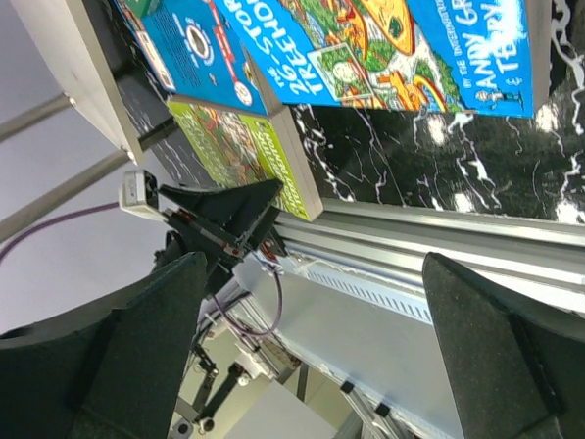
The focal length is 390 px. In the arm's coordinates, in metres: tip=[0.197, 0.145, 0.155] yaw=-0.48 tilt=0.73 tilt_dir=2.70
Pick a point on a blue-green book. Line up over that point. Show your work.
Blue-green book: at (392, 28)
Where the gripper would land: (467, 107)
Offset right in the picture ≈ -0.048 m
Offset up in the picture ≈ 0.031 m
Picture right, in the arm's axes = (cos(yaw), sin(yaw)) = (cos(-0.48), sin(-0.48)) = (0.887, -0.462)
Picture up, in the arm's axes = (-sin(yaw), cos(yaw)) = (0.462, 0.887)
Move = offset right × picture right + offset up × picture up = -0.048 × (0.887, -0.462) + 0.031 × (0.462, 0.887) = (-0.028, 0.050) m
Target = tip + move = (0.197, 0.145) + (-0.028, 0.050) = (0.169, 0.195) m
Length of the move = √((-0.028)² + 0.050²) = 0.057 m
Already lined up (within 0.02 m)? 0.057 ≥ 0.02, so no
